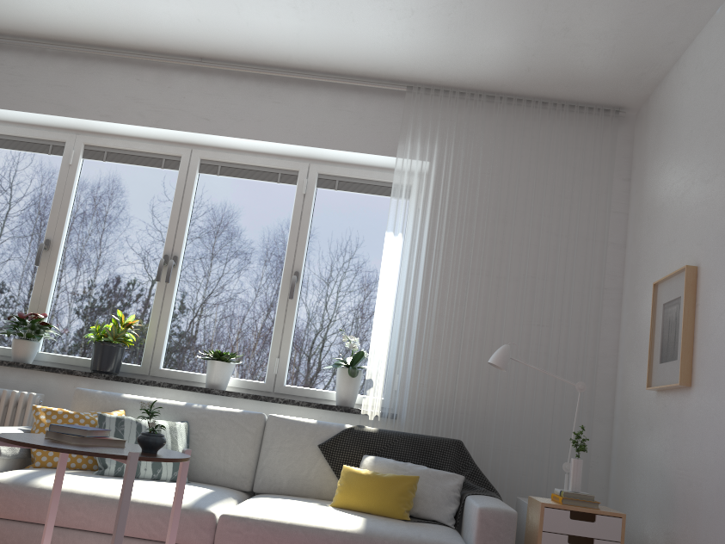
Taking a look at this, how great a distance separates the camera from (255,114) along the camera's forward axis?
469cm

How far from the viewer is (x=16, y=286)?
4.80 metres

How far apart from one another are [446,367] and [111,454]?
7.59 ft

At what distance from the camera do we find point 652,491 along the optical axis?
11.5ft

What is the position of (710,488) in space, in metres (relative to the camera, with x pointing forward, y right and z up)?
(2.87, 1.33, -0.82)

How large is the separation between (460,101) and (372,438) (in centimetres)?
206

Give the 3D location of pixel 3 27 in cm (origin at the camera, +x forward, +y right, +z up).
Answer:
(469, -218, 149)

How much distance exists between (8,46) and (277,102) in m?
1.75

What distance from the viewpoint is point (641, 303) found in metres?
4.03

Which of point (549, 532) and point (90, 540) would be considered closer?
point (90, 540)

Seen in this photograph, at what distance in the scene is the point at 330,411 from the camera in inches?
170

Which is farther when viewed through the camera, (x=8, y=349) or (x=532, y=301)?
(x=8, y=349)

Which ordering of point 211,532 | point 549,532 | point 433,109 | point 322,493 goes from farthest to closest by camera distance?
point 433,109 → point 322,493 → point 549,532 → point 211,532

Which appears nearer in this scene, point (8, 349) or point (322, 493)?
point (322, 493)

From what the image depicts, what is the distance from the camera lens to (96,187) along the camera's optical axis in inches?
193

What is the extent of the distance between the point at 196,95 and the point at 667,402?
10.5 feet

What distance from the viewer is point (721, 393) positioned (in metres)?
2.89

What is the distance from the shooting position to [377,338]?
4335 millimetres

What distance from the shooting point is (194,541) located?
3116 millimetres

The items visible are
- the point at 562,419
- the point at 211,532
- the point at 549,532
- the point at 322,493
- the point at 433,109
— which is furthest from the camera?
the point at 433,109

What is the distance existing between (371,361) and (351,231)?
2.98 feet

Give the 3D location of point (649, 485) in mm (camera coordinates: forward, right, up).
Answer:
(3540, 1344, -1000)

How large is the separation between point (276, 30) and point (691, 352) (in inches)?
107
